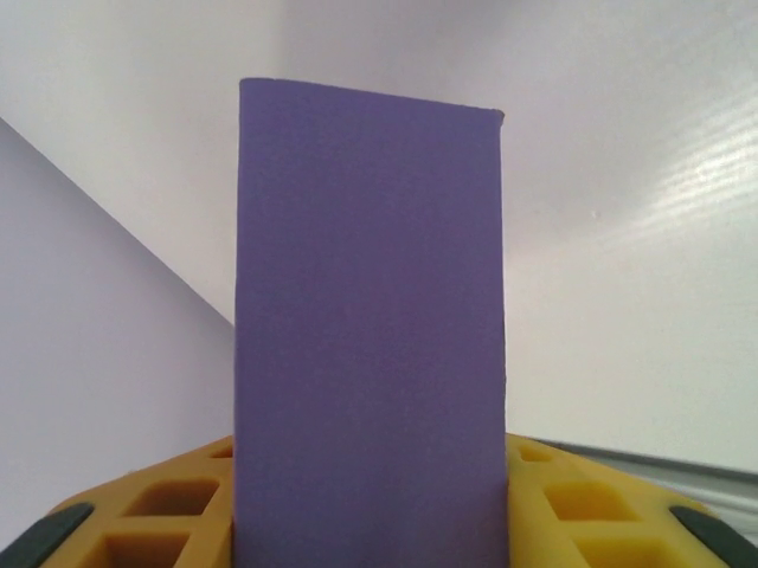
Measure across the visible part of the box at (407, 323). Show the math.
Real size ~ 3.8 cm
Edge pixels: (236, 323), (503, 323)
Size in the image = 503 - 236 = 267 px
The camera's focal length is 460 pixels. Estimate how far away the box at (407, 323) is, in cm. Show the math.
Distance = focal length * real size / size in the image = 460 * 3.8 / 267 = 6.5 cm
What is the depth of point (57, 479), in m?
0.594
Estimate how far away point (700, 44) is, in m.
0.121
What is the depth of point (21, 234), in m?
0.585
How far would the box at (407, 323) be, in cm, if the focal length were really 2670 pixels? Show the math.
Distance = focal length * real size / size in the image = 2670 * 3.8 / 267 = 38.0 cm
